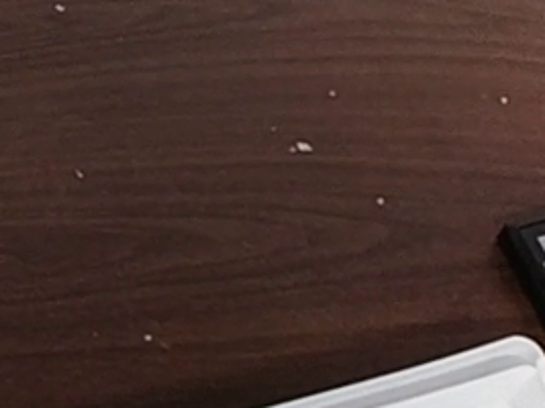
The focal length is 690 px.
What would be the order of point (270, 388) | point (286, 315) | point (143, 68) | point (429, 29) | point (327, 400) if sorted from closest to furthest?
point (327, 400) < point (270, 388) < point (286, 315) < point (143, 68) < point (429, 29)

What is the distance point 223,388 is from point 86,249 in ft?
0.346

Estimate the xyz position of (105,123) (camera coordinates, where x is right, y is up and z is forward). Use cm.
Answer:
(-9.9, 4.9, 40.1)

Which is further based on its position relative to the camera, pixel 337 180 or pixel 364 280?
pixel 337 180

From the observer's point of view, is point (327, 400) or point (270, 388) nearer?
point (327, 400)

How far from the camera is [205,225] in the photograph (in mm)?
360

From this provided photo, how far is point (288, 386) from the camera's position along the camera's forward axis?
0.308 m

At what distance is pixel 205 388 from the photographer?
30.7 centimetres

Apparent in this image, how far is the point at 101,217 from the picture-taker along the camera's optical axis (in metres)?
0.361

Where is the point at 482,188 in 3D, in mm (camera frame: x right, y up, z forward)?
(119, 10, 380)

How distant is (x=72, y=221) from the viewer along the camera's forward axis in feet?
1.179

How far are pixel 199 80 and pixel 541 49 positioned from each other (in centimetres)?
24.0

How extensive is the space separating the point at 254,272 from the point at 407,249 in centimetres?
8.1

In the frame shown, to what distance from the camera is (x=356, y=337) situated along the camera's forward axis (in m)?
0.324

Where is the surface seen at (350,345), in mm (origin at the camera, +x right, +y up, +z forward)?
(37, -67, 321)

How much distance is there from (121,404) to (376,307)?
133 mm

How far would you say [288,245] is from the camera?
13.93 inches

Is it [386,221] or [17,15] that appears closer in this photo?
[386,221]

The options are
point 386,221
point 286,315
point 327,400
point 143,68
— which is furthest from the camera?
point 143,68

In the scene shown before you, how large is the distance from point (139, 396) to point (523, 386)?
17.6 cm

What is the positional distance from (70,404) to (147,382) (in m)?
0.038

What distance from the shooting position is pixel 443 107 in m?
0.417

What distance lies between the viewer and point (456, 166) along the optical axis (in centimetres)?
38.9
